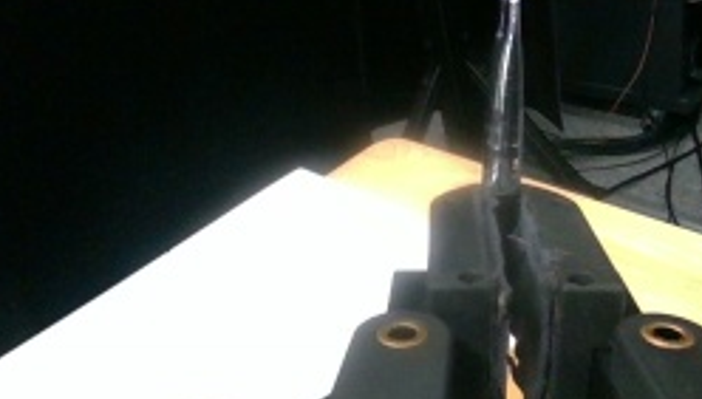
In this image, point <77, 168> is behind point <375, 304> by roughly 292 millimeters.
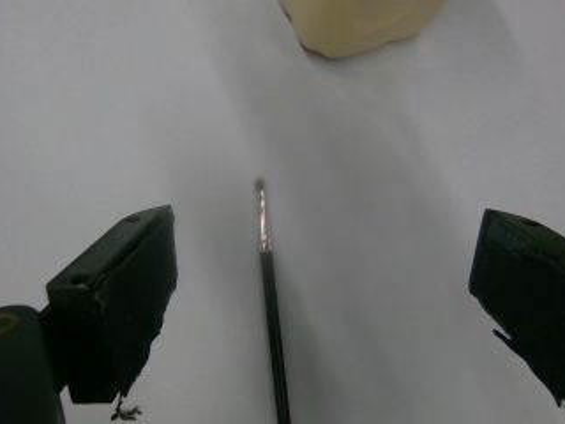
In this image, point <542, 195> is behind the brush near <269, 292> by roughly 33 millimeters.
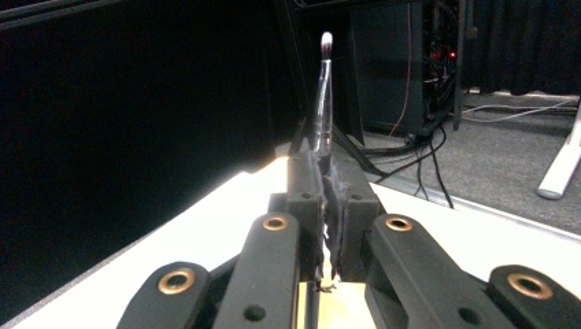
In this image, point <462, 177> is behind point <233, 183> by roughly 814 millimeters.
